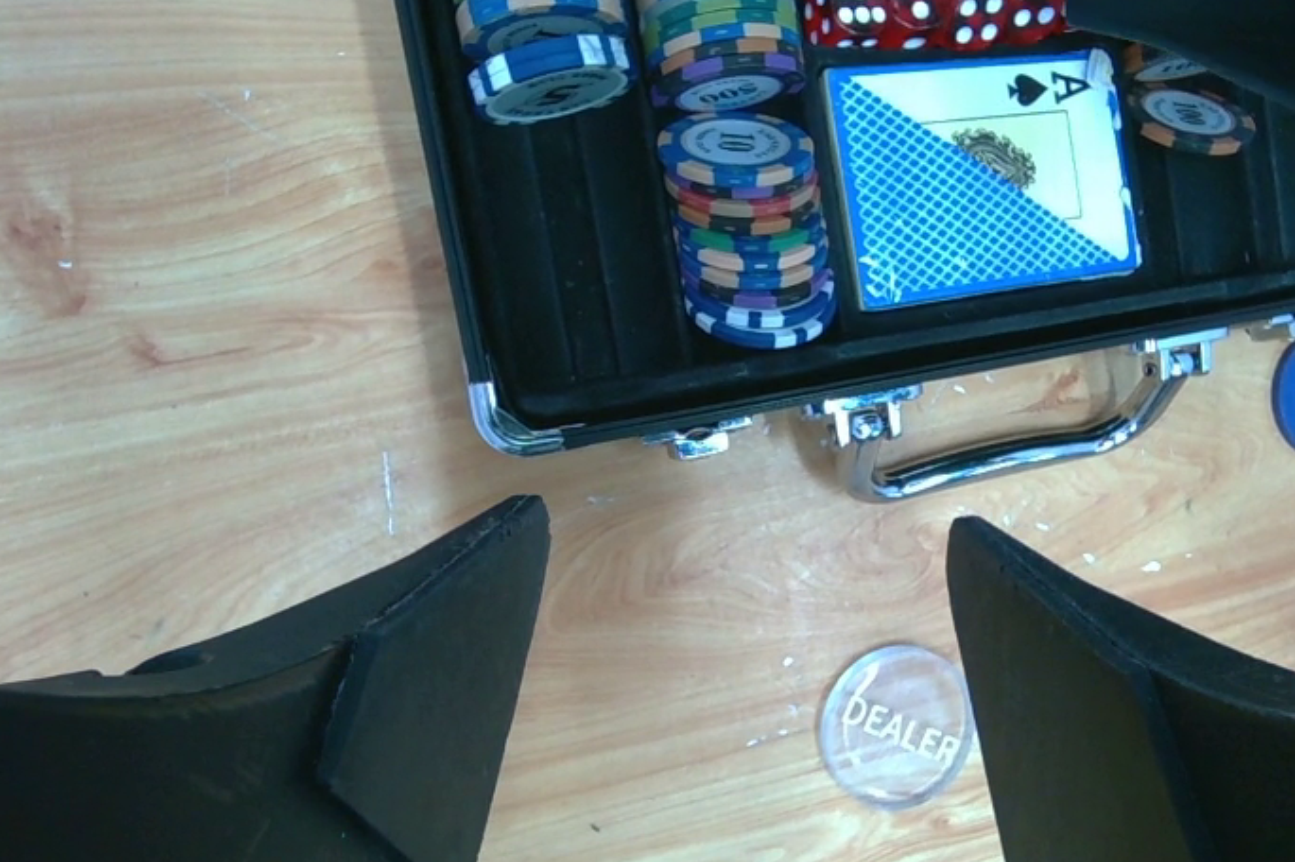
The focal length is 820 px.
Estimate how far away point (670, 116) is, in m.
0.212
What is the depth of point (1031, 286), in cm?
23.3
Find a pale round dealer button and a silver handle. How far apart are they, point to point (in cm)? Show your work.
Pale round dealer button: pixel (893, 721), depth ≈ 25.5 cm
Silver handle: pixel (1173, 360), depth ≈ 24.2 cm
Gap across the image ≈ 13.9 cm
Depth gap = 25.5 - 24.2 = 1.3 cm
Straight-line distance = √(gap across the image² + depth gap²) = √(13.9² + 1.3²) = 14.0 cm
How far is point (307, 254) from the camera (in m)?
0.209
